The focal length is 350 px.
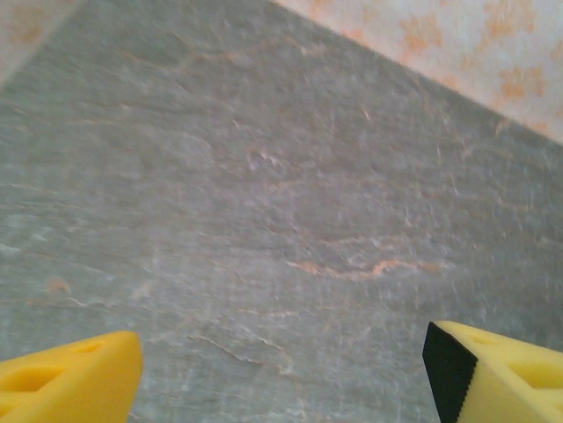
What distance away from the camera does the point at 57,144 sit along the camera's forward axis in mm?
357

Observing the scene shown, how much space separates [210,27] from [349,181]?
0.262 metres

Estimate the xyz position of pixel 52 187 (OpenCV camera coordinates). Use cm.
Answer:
(-22.4, -2.5, 34.2)

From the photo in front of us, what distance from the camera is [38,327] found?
30.3 cm

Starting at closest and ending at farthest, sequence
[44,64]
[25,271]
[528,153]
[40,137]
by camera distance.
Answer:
[25,271]
[40,137]
[44,64]
[528,153]

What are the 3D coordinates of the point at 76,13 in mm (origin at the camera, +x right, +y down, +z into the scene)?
(-240, -237, 409)

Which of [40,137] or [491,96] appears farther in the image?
[491,96]

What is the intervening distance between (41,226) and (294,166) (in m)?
0.262

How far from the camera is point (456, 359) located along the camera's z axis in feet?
0.260

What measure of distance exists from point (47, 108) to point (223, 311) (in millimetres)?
285

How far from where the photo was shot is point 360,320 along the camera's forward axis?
34.9cm

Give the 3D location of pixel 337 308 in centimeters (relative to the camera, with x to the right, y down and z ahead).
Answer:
(6.1, 9.7, 34.9)

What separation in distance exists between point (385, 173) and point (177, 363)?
0.301 metres

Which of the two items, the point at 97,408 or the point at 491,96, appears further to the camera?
the point at 491,96

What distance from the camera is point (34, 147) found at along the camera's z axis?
352 mm

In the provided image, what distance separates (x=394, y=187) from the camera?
404mm

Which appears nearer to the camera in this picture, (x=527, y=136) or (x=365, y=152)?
(x=365, y=152)

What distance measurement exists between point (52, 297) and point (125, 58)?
0.273 metres

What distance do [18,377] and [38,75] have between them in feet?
1.363

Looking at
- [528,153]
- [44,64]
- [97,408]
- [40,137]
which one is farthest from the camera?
[528,153]

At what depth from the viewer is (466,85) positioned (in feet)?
1.517

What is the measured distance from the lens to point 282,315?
339mm

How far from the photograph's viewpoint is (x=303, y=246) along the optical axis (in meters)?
0.364
